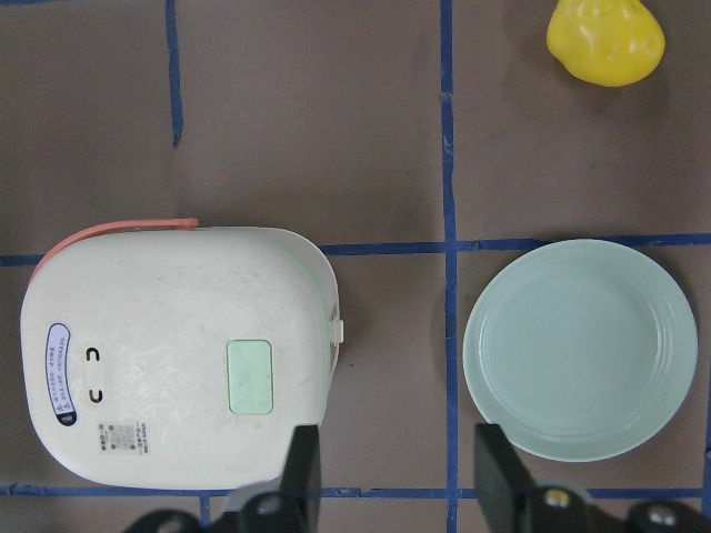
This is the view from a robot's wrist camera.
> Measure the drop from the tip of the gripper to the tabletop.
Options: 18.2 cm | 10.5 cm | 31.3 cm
31.3 cm
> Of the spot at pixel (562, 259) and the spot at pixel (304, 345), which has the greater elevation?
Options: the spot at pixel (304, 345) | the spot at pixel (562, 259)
the spot at pixel (304, 345)
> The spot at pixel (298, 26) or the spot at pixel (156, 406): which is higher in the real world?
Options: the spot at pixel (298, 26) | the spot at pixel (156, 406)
the spot at pixel (156, 406)
